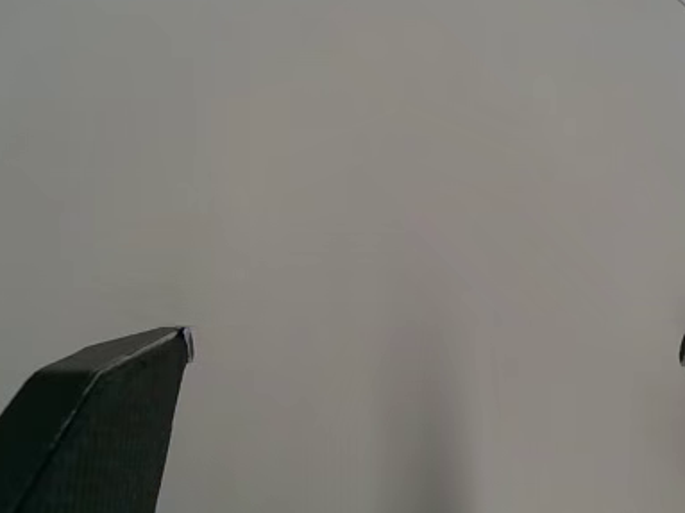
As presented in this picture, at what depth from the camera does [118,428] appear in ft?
0.249

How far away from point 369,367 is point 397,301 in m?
0.022

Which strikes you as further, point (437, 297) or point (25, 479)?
point (437, 297)

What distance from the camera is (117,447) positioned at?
7.5 centimetres

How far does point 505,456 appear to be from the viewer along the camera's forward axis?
157mm

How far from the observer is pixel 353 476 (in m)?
0.146

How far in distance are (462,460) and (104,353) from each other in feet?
0.315

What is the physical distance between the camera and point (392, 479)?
147 mm

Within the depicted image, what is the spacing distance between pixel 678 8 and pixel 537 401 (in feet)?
0.870

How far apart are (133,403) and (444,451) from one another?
92mm

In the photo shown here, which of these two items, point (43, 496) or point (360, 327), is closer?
point (43, 496)

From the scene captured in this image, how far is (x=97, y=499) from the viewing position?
7.0 cm

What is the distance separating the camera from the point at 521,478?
0.154 m

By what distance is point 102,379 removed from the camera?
2.88 inches

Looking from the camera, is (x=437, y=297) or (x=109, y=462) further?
(x=437, y=297)

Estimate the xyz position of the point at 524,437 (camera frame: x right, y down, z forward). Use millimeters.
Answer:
(43, 42, 161)

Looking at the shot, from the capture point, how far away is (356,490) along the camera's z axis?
0.144m

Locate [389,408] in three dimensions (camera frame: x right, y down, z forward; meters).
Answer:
(0.011, 0.034, 0.159)

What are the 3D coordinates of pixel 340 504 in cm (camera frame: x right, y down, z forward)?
(0.0, 5.0, 14.1)
